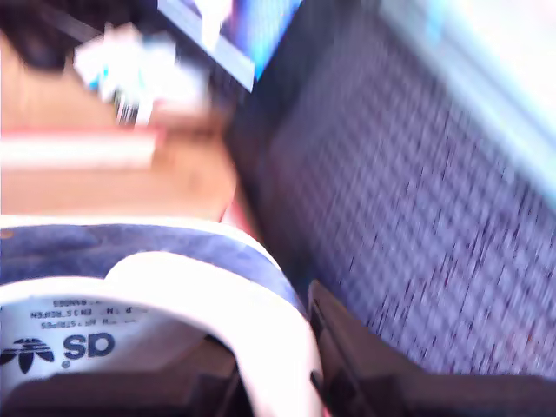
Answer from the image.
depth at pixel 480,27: 298mm
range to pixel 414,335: 313mm
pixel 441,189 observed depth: 308mm
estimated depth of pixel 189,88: 706mm
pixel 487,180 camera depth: 283mm
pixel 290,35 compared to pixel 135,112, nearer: Pixel 290,35
